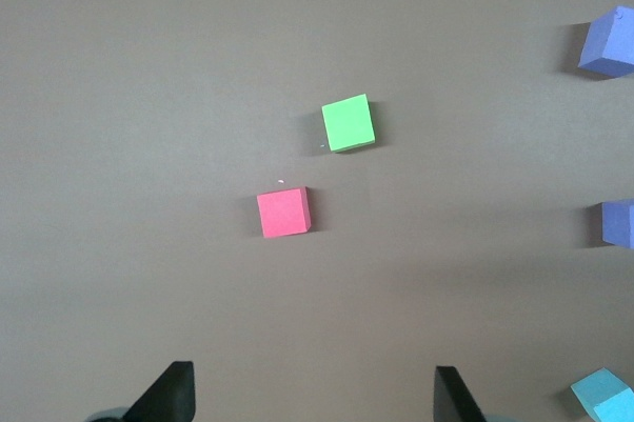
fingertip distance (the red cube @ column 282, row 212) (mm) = 417
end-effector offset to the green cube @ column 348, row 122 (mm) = 20 to the right / 173 up / 394 forward
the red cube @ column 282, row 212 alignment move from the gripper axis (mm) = 70 to the left / 54 up
